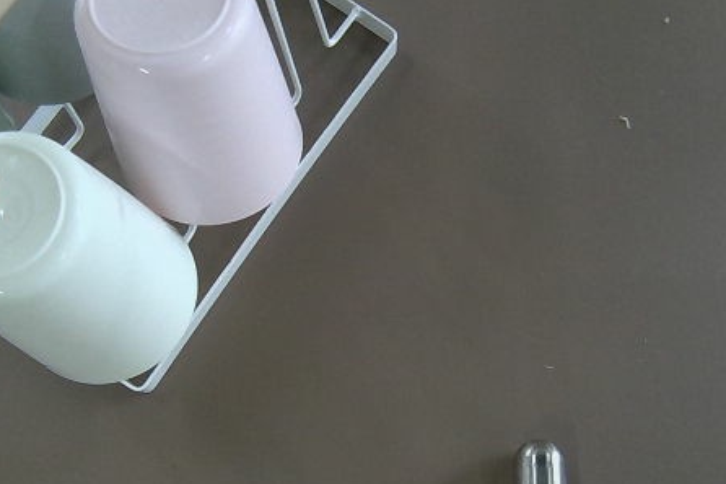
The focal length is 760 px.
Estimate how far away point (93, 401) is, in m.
0.385
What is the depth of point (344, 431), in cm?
38.4
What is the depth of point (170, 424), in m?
0.384
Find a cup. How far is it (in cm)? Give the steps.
Position in the image: (46, 251)
Opposite edges: (0, 335), (110, 179)
Size in the image = √((110 - 0)² + (335 - 179)²) = 191 px
Physical size ≈ 6.2 cm
Distance from the camera = focal length · physical size / size in the image = 760 · 6.2 / 191 = 24.7 cm
